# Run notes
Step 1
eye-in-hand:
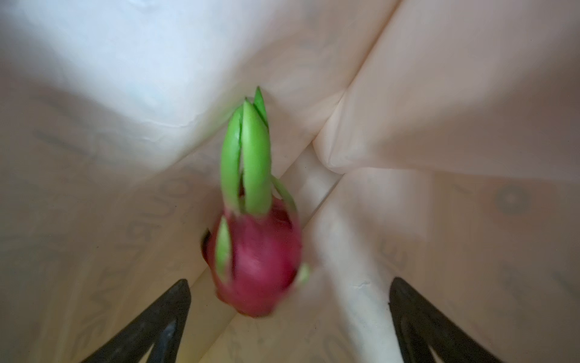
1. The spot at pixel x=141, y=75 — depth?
6.3 cm
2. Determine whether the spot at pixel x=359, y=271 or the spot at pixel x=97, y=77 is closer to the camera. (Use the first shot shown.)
The spot at pixel x=97, y=77
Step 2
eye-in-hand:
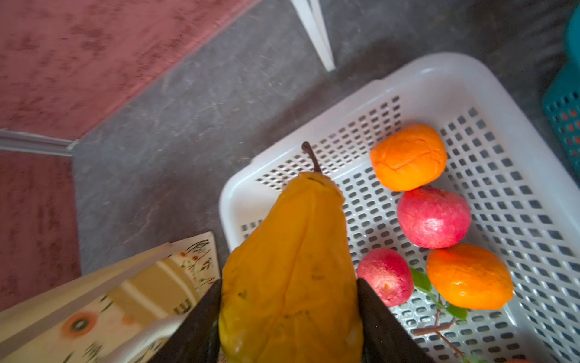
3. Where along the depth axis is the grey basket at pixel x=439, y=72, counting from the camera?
15.6 cm
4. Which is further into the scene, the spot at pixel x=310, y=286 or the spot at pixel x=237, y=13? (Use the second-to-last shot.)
The spot at pixel x=310, y=286
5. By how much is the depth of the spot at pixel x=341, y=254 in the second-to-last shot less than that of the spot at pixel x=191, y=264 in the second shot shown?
15.0 cm
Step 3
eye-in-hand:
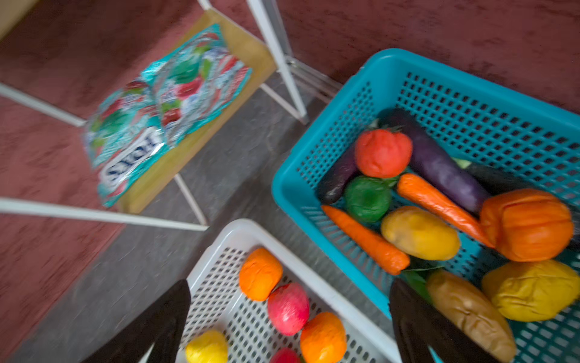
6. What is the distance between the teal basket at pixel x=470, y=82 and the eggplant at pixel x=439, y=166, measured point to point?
10.1 cm
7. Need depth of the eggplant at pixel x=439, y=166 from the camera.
28.2 cm
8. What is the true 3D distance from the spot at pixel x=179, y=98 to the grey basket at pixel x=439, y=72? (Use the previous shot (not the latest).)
44.5 cm
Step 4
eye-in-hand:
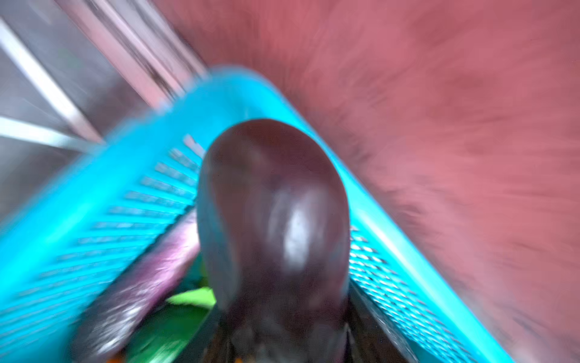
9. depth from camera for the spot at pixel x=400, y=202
12.5 cm
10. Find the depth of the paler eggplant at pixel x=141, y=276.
16.3 cm
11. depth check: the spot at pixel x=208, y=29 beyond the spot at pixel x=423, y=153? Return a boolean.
True
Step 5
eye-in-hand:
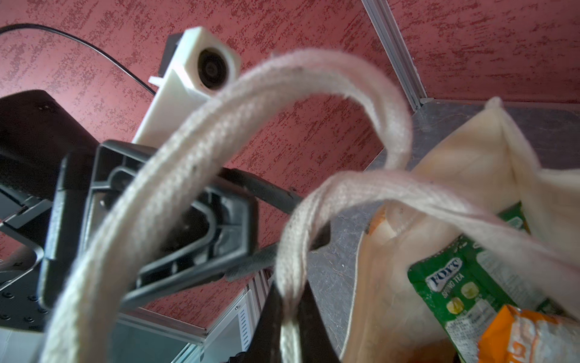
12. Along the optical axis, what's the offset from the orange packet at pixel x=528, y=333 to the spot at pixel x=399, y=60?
43.7 cm
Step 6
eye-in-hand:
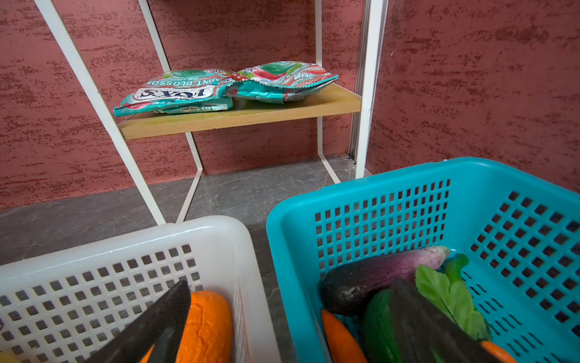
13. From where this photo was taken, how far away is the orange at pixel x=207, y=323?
15.0 cm
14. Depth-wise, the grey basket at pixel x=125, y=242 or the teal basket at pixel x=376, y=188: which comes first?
The grey basket
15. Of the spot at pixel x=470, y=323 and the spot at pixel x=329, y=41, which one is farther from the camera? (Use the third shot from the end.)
The spot at pixel x=470, y=323
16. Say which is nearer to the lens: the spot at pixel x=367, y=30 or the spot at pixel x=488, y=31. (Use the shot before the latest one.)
The spot at pixel x=488, y=31
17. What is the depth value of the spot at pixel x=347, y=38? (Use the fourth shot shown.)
8.3 cm
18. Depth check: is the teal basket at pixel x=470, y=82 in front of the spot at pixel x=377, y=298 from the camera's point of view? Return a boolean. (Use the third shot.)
False
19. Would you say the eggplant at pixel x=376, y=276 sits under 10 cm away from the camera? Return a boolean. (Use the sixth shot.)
False
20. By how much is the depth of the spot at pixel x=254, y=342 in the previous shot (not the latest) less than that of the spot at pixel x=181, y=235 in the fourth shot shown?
11.6 cm
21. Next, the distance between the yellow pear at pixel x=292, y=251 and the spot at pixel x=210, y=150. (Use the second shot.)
34.2 cm
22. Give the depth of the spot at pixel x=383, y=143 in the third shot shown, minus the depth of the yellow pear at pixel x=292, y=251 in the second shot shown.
17.5 cm
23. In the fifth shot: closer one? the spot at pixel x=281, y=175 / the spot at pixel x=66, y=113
The spot at pixel x=66, y=113
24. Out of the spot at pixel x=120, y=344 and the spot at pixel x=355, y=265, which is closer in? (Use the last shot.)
The spot at pixel x=120, y=344
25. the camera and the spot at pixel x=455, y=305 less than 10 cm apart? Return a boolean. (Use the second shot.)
False
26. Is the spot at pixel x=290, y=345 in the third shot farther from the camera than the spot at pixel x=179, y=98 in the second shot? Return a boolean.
False
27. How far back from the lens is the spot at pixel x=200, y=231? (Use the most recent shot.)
17.2 cm
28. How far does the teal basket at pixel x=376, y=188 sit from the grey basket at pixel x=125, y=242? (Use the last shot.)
23.1 cm
